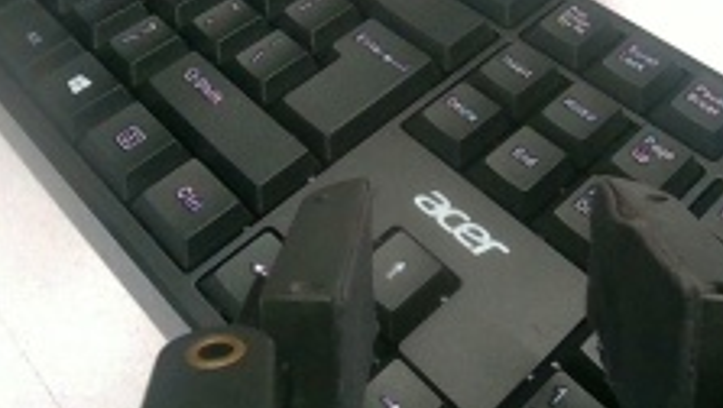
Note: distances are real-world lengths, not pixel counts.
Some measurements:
* **pixel (646, 166) / pixel (79, 254) distance:** 13cm
* **distance from camera to pixel (646, 166):** 14cm
* **Euclidean distance pixel (692, 24) to pixel (8, 293):** 19cm
* **pixel (478, 331) z-depth:** 13cm
